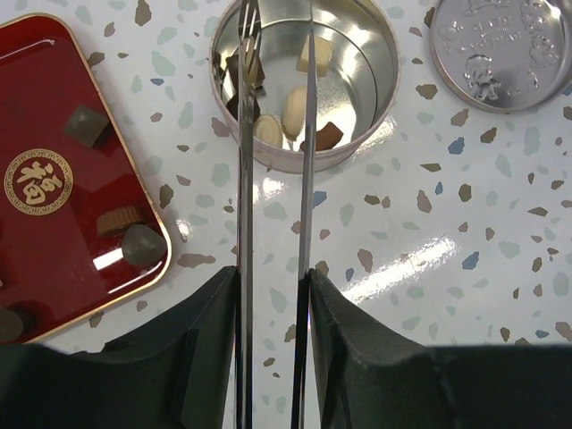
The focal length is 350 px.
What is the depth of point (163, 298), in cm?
28.8
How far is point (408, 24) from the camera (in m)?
0.314
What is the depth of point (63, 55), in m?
0.294
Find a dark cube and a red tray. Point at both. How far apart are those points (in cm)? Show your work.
Dark cube: at (88, 125), depth ≈ 27.3 cm
Red tray: at (63, 273), depth ≈ 28.3 cm
Gap across the image ≈ 12.1 cm
Depth gap = 28.3 − 27.3 = 1.0 cm
Straight-line distance = √(gap across the image² + depth gap²) = √(12.1² + 1.0²) = 12.1 cm
